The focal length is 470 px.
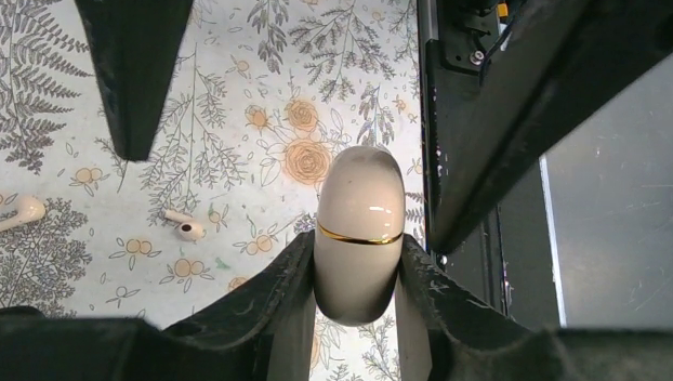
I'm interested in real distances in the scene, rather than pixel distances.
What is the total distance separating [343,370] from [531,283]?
19.7cm

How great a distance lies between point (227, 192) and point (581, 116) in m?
0.30

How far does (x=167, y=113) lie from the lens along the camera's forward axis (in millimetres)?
366

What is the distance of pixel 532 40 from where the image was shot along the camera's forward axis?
100 mm

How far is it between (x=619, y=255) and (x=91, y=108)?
50.7 cm

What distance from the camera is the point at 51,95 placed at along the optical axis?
34.3cm

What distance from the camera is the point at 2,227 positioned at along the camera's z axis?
0.31 meters

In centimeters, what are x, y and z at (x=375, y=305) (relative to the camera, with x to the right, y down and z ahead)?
(1.0, 2.9, 11.8)

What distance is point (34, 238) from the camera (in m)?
0.32

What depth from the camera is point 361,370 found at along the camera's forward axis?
358 mm

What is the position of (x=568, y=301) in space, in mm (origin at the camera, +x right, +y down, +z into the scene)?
(222, 106, 432)

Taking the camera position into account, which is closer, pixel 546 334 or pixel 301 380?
pixel 546 334

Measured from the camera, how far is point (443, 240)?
0.13 meters

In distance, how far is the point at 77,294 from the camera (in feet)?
1.03

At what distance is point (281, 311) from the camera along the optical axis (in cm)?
8.6

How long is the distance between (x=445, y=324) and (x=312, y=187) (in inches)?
12.32

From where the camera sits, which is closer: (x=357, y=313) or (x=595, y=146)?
(x=357, y=313)

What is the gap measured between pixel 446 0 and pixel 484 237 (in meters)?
0.25

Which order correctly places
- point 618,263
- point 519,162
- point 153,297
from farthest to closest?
point 618,263
point 153,297
point 519,162

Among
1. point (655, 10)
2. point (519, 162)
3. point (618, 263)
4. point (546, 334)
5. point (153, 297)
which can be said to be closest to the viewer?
point (546, 334)

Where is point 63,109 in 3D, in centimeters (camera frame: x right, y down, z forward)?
(-19.6, -5.8, 34.2)

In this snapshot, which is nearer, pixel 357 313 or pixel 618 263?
pixel 357 313

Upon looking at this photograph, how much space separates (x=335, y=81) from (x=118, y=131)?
31.7cm
